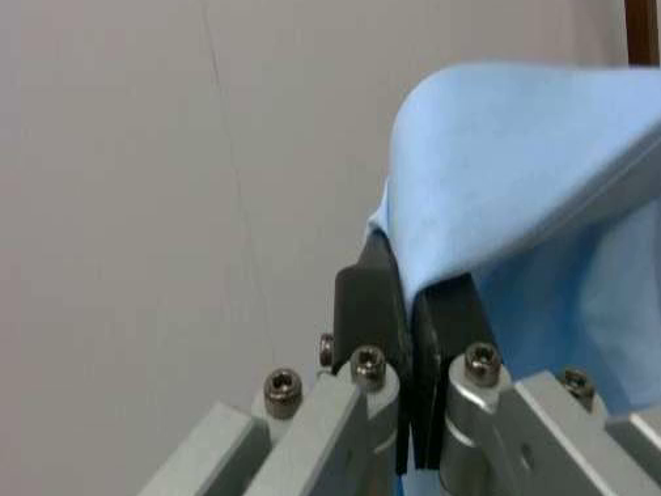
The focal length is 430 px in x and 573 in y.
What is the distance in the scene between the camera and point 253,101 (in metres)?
0.631

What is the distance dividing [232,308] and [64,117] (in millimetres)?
284

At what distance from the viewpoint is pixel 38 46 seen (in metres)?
0.538

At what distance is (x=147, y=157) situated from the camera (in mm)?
587

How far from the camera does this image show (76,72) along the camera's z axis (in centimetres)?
55.2

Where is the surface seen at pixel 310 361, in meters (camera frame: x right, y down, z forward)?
(-0.031, 0.137, 0.680)

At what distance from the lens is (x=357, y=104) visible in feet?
2.256

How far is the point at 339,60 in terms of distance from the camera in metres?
0.672

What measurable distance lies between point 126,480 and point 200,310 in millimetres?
206

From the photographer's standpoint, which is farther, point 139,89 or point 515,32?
point 515,32

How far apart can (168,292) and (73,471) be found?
0.709 feet

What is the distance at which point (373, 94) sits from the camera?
0.697 m

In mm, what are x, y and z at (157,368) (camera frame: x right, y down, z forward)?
(-246, 129, 613)

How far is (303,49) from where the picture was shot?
0.651 metres

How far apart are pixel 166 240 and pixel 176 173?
0.233ft

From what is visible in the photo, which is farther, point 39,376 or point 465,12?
point 465,12

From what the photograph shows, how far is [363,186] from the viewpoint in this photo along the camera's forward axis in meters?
0.702

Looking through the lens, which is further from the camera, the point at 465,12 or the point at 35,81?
the point at 465,12

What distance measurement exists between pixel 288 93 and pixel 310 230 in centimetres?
16.1

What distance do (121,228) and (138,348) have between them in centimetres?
12.7

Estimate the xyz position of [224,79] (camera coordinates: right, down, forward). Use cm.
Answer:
(-15.0, -18.0, 61.5)
